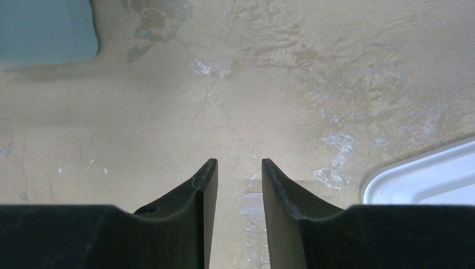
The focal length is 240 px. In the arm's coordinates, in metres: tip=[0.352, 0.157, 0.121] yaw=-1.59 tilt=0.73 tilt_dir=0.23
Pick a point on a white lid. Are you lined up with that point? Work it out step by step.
White lid: at (429, 179)
Spot straight below the gripper: (262, 133)
Offset right in the image ~ 0.157 m
Offset up in the image ~ -0.035 m
Image right, in the arm's axes = (cos(yaw), sin(yaw)) = (cos(-1.59), sin(-1.59)) = (-0.019, -1.000)
Image up, in the arm's axes = (-sin(yaw), cos(yaw)) = (1.000, -0.019)
Move = offset right * image right + offset up * image up = 0.157 * (-0.019, -1.000) + (-0.035) * (1.000, -0.019) = (-0.038, -0.156) m
Target = tip + move = (0.352, 0.157) + (-0.038, -0.156) = (0.314, 0.001) m
Distance to move = sqrt((-0.038)**2 + (-0.156)**2) = 0.161 m
Lined up (within 0.02 m)? 0.161 >= 0.02, so no
